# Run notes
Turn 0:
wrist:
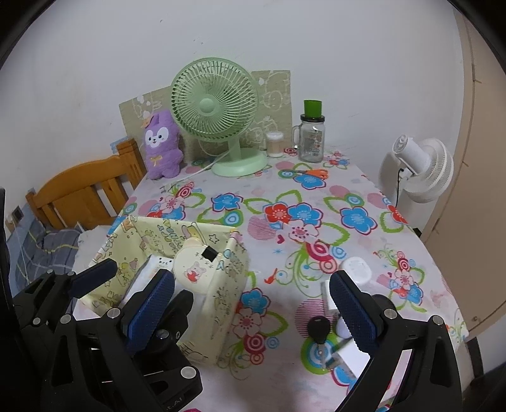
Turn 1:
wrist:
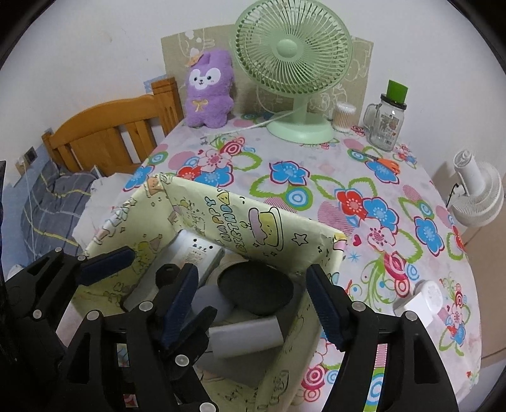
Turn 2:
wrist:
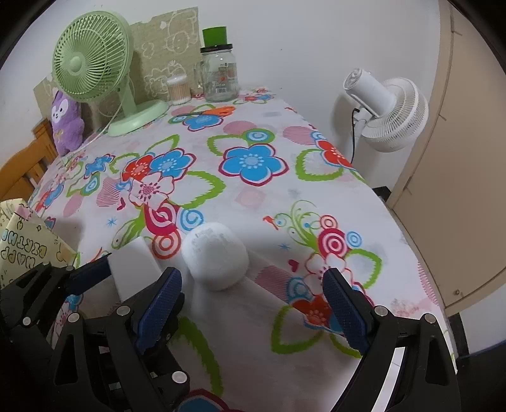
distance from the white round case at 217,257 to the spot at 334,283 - 0.079 m
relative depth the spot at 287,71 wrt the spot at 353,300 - 0.395 m
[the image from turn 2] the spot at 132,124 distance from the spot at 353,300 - 0.485 m
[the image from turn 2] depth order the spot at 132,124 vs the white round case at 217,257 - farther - The spot at 132,124
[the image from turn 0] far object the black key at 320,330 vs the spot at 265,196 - The spot at 265,196
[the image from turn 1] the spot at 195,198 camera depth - 0.180 m
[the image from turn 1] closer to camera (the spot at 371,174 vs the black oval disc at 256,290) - The black oval disc at 256,290
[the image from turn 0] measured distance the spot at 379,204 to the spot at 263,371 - 0.409 m
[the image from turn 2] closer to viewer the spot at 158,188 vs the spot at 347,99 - The spot at 158,188
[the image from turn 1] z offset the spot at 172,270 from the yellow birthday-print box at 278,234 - 0.025 m
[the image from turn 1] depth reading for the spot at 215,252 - 0.207 m
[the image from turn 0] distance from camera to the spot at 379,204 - 0.383 m
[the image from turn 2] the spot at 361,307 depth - 0.071 m
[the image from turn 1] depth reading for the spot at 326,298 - 0.081 m
